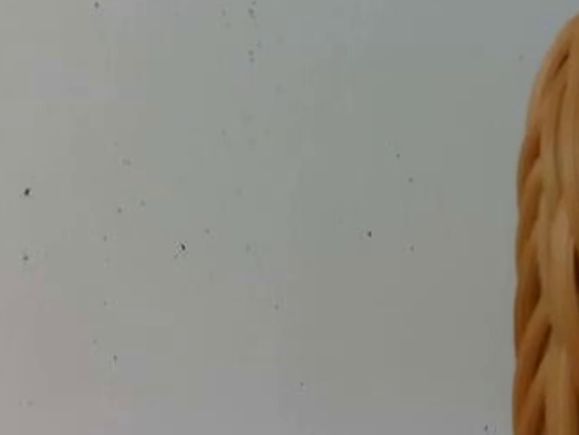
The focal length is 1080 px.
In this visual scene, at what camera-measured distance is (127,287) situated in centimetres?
26.0

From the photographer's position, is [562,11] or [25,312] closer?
[25,312]

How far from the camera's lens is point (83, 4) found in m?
0.254

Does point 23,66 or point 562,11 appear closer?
point 23,66

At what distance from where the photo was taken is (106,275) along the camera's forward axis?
0.258 m

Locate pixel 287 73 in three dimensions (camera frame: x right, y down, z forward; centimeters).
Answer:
(0.0, -3.7, 27.3)

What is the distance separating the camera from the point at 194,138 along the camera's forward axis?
265mm

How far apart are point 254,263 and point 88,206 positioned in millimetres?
43

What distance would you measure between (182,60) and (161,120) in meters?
0.016

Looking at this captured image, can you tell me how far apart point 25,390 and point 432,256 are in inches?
4.28

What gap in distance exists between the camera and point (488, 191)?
0.296m

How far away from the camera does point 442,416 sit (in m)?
0.292

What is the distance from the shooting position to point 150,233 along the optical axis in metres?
0.261

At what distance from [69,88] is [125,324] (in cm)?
5.7

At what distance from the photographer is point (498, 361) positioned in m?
0.298

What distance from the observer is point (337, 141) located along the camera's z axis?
10.95 inches

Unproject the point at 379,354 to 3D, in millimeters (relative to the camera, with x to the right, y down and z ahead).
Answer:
(24, 36, 284)

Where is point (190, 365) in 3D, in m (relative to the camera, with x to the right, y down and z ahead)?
(-0.024, 0.036, 0.266)

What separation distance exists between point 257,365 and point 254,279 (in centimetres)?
2.2

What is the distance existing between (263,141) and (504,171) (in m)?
0.072
